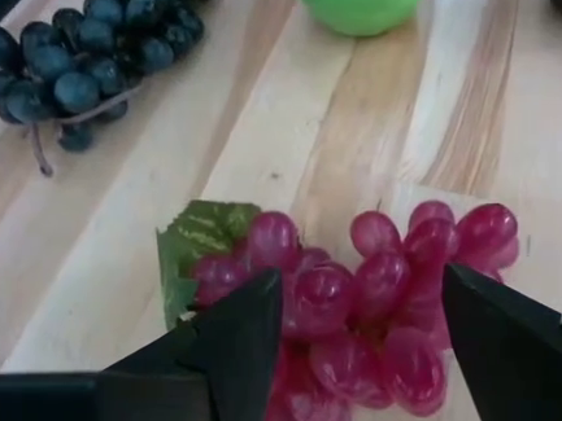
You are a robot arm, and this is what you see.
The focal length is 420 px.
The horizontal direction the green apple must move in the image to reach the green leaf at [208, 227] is left.
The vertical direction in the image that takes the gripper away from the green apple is down.
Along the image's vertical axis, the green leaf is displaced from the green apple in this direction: down.
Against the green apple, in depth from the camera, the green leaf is closer.
